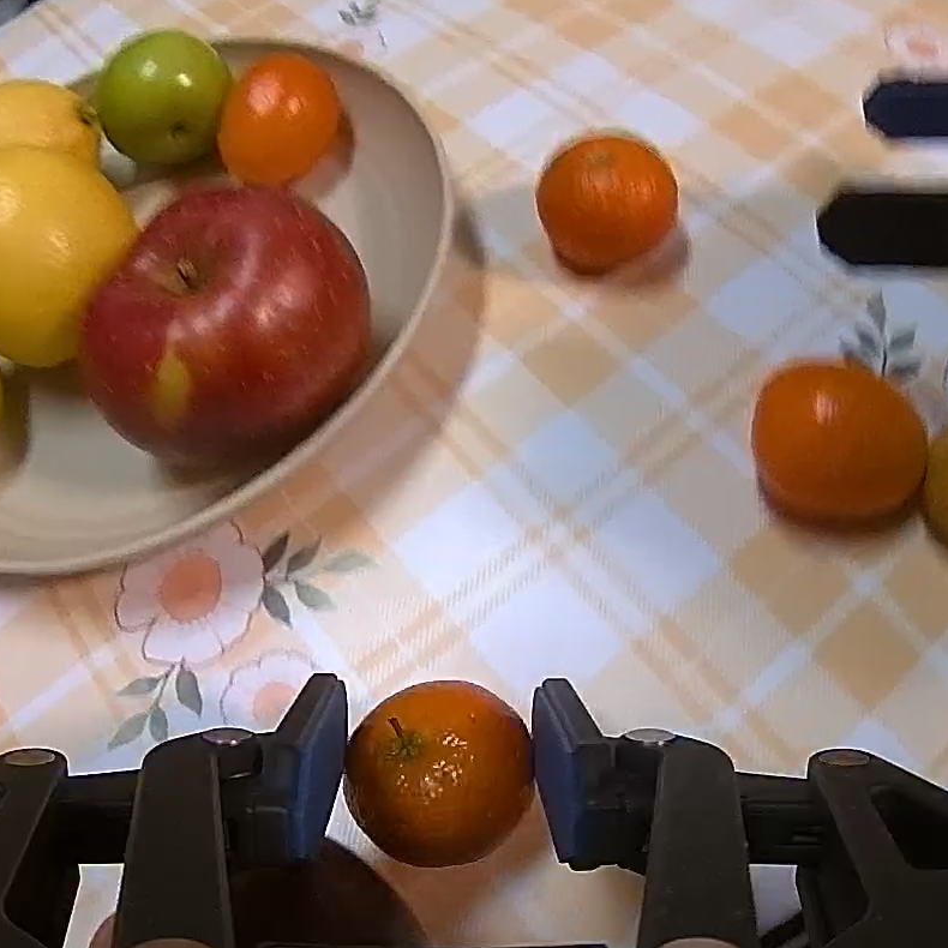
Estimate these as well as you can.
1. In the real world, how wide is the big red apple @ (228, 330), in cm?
About 5.8 centimeters.
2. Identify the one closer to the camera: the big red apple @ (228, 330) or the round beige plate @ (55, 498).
The big red apple.
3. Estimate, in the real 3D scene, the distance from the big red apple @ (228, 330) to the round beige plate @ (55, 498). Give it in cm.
About 8.7 centimeters.
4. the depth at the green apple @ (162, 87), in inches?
About 9.8 inches.
